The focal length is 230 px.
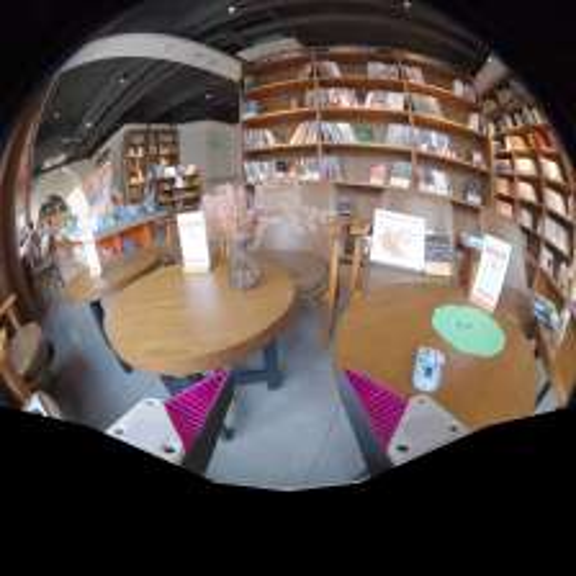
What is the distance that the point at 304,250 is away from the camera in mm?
1301

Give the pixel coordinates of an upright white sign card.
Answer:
(194,240)

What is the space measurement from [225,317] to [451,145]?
101.08 inches

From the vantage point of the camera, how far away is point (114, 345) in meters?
0.413

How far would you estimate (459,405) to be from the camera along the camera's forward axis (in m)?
0.250

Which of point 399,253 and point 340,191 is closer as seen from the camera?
point 399,253

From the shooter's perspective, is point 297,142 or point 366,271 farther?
point 297,142

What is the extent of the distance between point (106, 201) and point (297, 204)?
9.367ft

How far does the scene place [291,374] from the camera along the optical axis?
105.1 cm

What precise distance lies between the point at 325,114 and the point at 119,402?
275.7 centimetres

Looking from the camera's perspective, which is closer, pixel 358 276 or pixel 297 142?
pixel 358 276

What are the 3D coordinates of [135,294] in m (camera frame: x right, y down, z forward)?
(-0.511, 0.024, 0.624)

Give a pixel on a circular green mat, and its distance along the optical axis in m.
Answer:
(469, 330), 0.416 m

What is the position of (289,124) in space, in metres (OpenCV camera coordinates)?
(0.011, -1.772, 1.986)

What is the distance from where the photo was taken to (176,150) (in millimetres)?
4761

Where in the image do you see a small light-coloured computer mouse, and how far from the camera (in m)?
[428,371], 0.319 m

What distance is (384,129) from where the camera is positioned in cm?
169.2

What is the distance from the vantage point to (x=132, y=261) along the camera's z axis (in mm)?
928

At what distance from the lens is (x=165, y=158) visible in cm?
455.1

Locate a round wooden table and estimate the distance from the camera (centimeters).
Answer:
[186,320], 50.5 centimeters

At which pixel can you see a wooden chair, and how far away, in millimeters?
[335, 268], 1021 millimeters

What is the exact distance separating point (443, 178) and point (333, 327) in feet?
5.581
